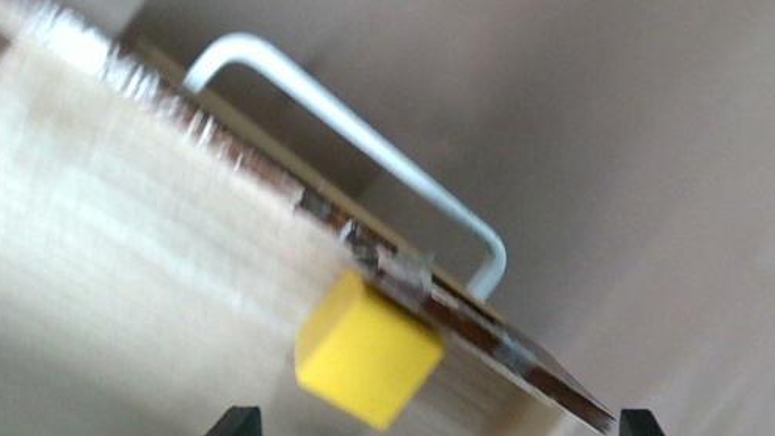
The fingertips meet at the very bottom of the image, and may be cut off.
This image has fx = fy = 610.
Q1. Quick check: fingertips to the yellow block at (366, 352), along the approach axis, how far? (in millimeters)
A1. 113 mm

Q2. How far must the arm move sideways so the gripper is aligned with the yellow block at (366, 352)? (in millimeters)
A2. 40 mm to the left

